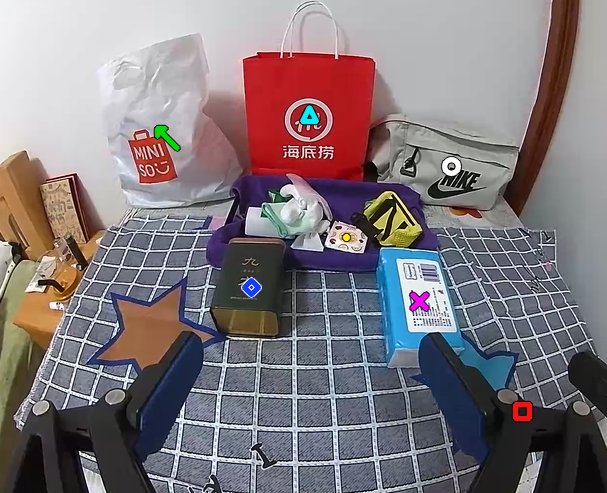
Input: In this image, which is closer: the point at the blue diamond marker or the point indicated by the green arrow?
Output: Going with the point at the blue diamond marker.
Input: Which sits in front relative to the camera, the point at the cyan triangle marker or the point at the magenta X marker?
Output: The point at the magenta X marker, by the look of it.
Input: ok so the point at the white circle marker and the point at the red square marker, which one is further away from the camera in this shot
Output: My answer is the point at the white circle marker.
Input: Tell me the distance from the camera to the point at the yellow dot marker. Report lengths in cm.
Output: Somewhere near 48.1cm.
